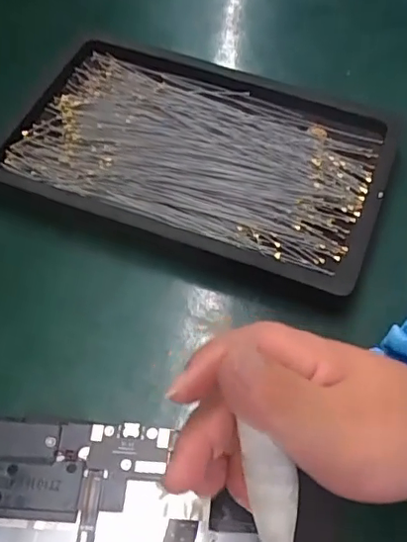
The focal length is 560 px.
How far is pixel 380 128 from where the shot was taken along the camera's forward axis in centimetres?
38.3

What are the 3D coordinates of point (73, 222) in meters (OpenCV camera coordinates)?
(-0.077, -0.029, 0.341)

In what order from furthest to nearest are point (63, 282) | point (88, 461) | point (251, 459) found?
1. point (63, 282)
2. point (88, 461)
3. point (251, 459)

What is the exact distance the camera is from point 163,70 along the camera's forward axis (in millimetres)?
415

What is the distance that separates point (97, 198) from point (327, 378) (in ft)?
0.683

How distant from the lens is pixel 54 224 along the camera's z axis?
0.343 m

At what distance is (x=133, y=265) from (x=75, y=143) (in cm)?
10.3

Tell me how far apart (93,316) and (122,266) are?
0.110 ft

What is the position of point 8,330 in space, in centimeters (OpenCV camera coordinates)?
(-11.1, 3.5, 32.2)

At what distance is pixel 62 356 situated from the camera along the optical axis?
1.026ft

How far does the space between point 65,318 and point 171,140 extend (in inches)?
5.32

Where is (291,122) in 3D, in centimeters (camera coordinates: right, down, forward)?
(6.0, -10.1, 38.7)

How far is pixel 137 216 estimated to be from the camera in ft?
1.118

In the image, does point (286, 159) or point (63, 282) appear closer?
point (63, 282)

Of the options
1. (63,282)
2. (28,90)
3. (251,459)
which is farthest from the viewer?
(28,90)

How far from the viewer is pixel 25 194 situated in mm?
350

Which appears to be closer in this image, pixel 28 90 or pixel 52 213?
pixel 52 213

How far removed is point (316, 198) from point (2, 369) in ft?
0.688

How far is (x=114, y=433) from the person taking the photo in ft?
0.844

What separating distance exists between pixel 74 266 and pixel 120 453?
0.123m

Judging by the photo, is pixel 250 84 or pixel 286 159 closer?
pixel 286 159

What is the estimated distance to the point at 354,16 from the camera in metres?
0.501

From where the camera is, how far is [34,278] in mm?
334
